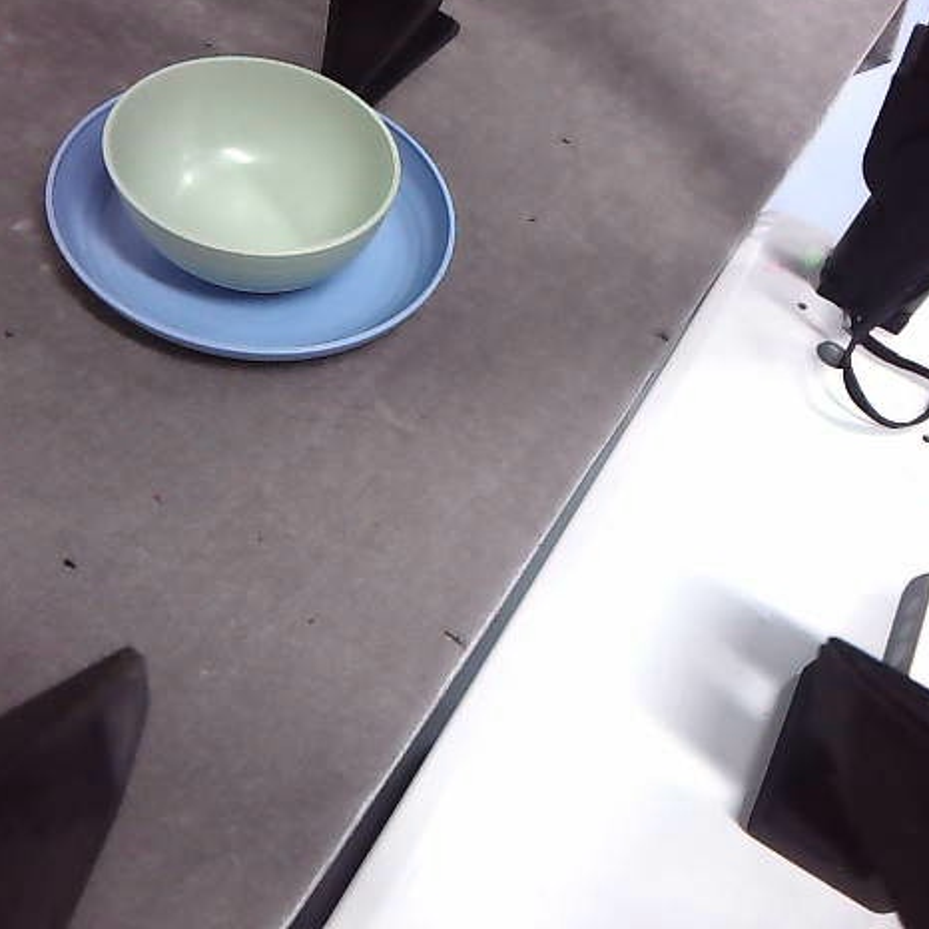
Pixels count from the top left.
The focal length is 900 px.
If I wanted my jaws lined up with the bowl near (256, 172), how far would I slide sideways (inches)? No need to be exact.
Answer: left 5 in
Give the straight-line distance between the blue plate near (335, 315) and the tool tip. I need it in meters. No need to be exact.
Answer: roughly 0.36 m
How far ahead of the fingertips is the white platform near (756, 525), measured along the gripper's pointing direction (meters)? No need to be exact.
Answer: roughly 0.30 m
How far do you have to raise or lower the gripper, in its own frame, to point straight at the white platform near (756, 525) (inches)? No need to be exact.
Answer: down 5 in
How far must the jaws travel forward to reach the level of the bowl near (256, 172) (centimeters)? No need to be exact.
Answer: roughly 40 cm
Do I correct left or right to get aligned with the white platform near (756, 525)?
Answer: right
